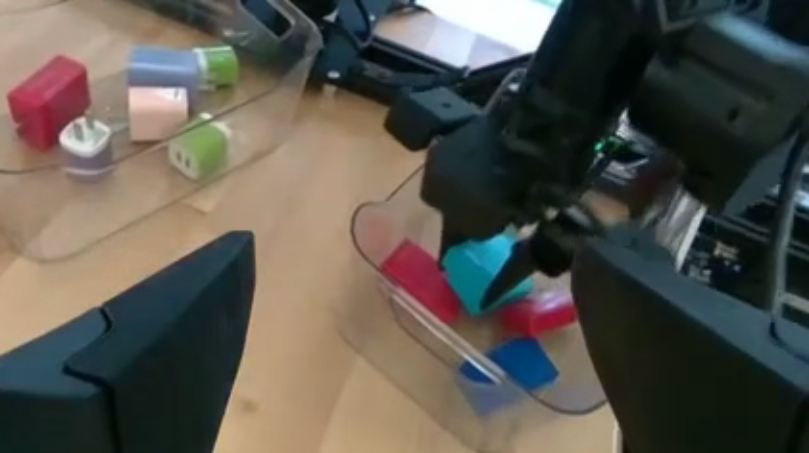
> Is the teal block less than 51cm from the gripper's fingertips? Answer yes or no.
yes
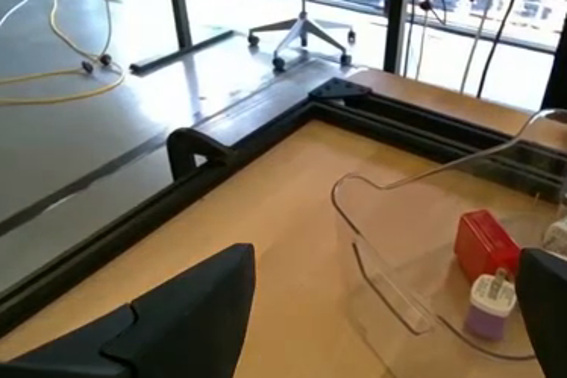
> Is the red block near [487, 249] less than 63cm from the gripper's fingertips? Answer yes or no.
yes
